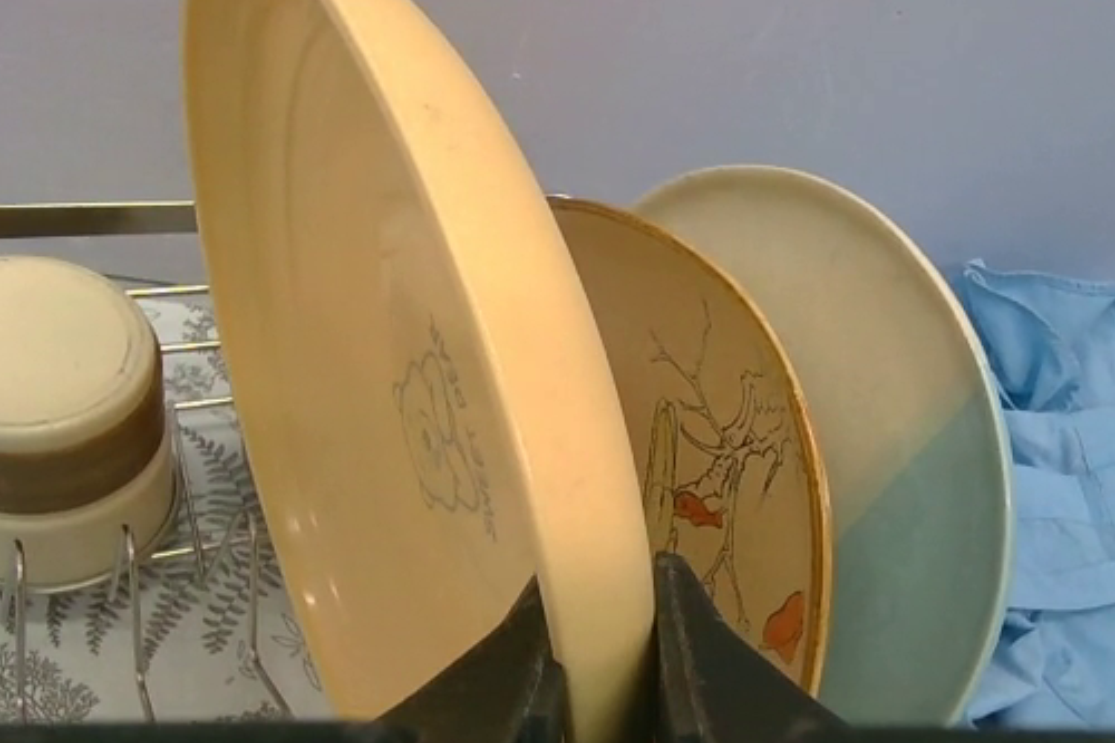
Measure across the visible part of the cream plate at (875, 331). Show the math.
Actual size ≈ 15.5 cm
Opposite edges: (768, 168), (966, 697)
Apparent size = √((966 − 768)² + (697 − 168)²) = 565 px
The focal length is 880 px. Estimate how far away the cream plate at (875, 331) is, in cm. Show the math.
Depth = focal length × actual size ÷ apparent size = 880 × 15.5 ÷ 565 = 24.1 cm
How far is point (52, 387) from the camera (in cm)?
23.4
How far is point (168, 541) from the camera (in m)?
0.33
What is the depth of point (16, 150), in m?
0.34
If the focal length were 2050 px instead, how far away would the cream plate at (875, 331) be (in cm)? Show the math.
Depth = focal length × actual size ÷ apparent size = 2050 × 15.5 ÷ 565 = 56.2 cm
